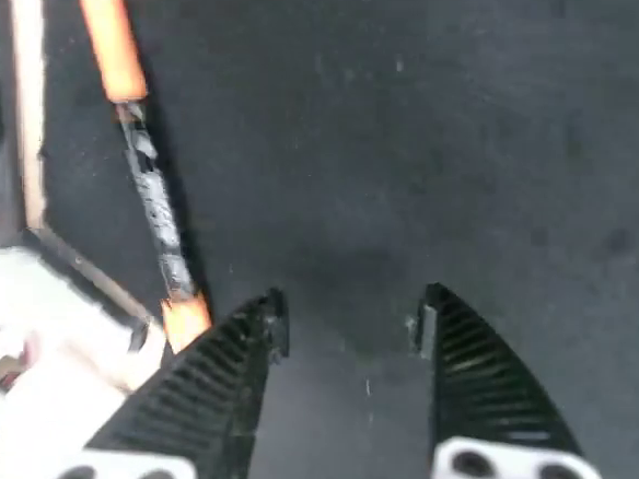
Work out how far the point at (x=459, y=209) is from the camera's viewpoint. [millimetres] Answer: 145 millimetres
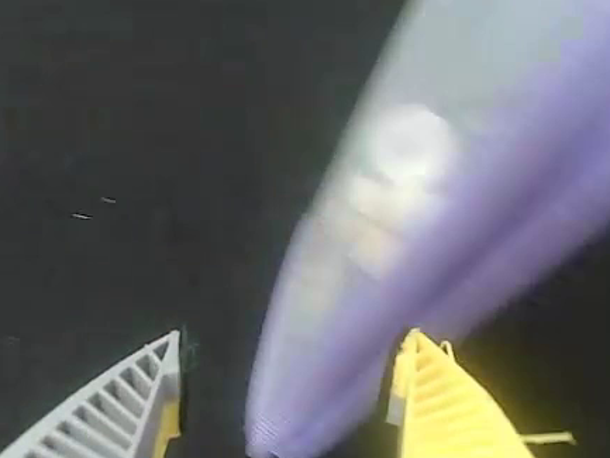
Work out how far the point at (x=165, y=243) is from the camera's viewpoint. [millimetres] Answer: 281 millimetres
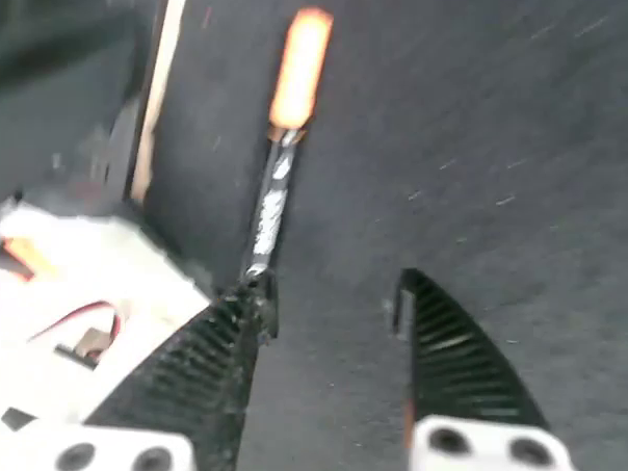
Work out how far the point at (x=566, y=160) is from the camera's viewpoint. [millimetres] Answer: 141 millimetres
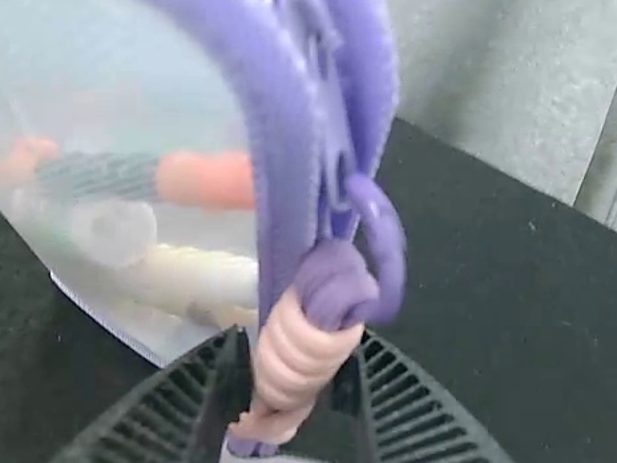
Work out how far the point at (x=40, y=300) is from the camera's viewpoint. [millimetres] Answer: 263 millimetres
